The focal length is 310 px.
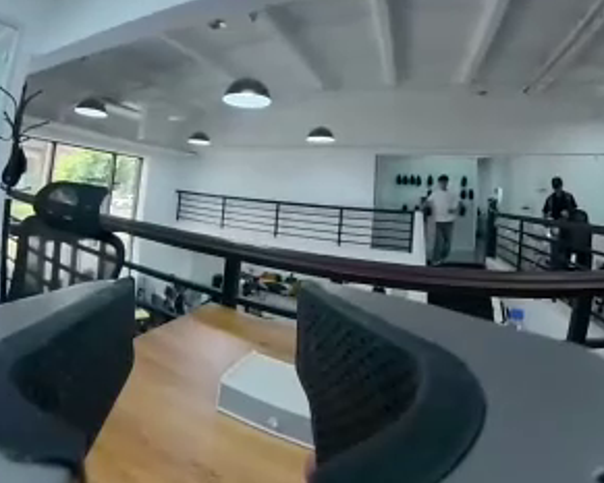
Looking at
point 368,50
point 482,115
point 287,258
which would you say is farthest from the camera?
point 482,115

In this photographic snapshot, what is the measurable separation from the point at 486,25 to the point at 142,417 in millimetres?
4991

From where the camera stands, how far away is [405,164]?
605.9 cm

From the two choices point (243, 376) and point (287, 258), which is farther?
point (287, 258)

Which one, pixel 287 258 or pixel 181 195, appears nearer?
pixel 287 258

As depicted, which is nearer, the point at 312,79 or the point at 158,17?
the point at 158,17

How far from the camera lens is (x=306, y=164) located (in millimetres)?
6594

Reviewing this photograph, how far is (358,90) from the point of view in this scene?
5.83m

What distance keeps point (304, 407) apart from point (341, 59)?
5.44 metres

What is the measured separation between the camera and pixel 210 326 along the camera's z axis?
101.8 centimetres

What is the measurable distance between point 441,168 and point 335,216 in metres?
2.26

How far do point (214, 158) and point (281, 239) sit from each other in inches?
99.93

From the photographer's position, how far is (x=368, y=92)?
5.76 meters

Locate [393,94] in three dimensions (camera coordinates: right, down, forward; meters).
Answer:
(1.877, -2.683, 5.634)

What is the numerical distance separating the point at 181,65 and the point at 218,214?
12.247 feet

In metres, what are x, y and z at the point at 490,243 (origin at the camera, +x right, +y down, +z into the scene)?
(3.464, 0.207, 5.803)

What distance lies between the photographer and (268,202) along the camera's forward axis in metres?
6.93

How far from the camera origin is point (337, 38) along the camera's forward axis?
13.780ft

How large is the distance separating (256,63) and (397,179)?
3.50 m

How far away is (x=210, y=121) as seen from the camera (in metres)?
6.63

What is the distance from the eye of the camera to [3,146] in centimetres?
161.5

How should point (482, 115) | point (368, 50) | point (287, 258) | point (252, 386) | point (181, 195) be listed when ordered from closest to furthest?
point (252, 386) → point (287, 258) → point (368, 50) → point (482, 115) → point (181, 195)

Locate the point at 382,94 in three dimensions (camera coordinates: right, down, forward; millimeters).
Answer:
(1685, -2714, 5676)
